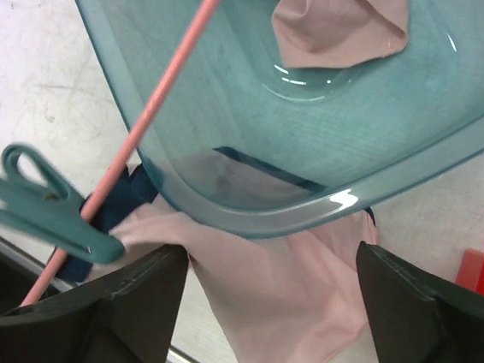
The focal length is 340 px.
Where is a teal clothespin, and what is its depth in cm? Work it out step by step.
Pixel: (44, 211)
Opposite edges: (31, 235), (74, 190)
Size in the image = √((74 − 31)² + (235 − 190)²) = 62 px
True size ≈ 2.1 cm
Distance from the camera = focal length × true size ÷ size in the image = 340 × 2.1 ÷ 62 = 11.5 cm
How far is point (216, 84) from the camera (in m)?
0.286
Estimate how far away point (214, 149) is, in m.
0.285
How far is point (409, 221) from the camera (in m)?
0.242
